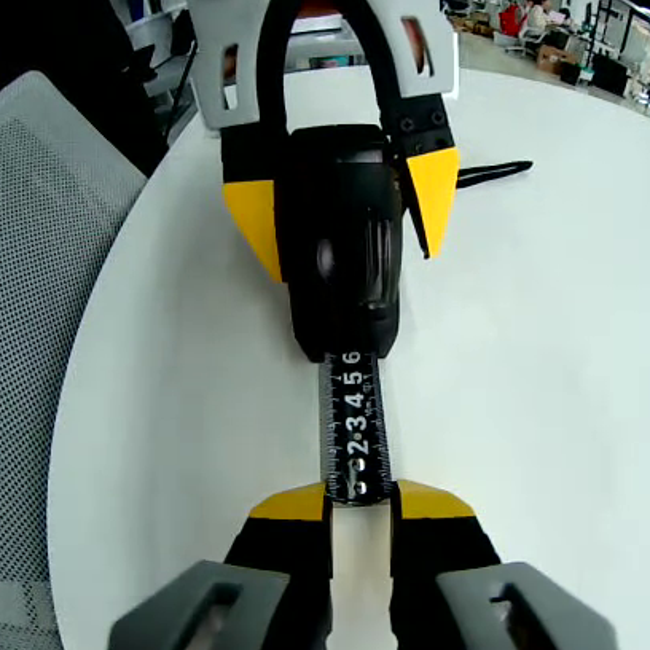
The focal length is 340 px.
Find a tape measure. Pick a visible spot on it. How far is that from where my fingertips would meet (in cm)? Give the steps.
Where the fingertips would meet: at (373, 481), depth: about 12.5 cm
Tape measure: at (360, 478), depth: about 11.5 cm
Ahead = object depth - fingertip depth = 11.5 - 12.5 = -1.0 cm
Right of the fingertips: about -0.5 cm
Down from the fingertips: about -0.7 cm
Straight-line distance = sqrt(ahead^2 + right^2 + down^2) = sqrt((-1.0)^2 + (-0.5)^2 + (-0.7)^2) = 1.3 cm
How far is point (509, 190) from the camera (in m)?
0.22
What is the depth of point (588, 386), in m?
0.14
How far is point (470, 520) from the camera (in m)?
0.08
